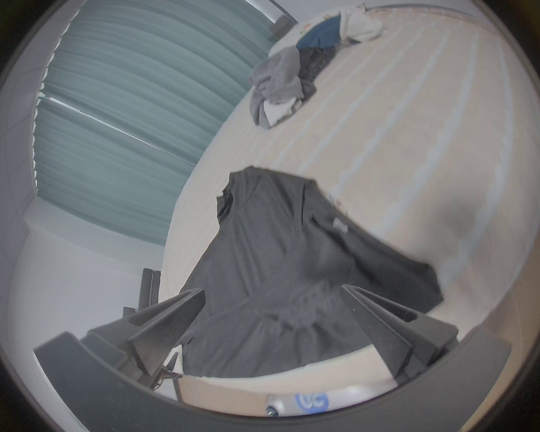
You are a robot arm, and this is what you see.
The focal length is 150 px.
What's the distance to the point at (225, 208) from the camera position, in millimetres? Around 371 mm.
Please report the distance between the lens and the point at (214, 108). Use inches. The depth is 48 in.
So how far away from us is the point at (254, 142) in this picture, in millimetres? It's 420 mm away.
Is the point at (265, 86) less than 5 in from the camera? no
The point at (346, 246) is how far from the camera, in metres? Its depth is about 0.15 m.
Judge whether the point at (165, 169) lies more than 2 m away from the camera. no
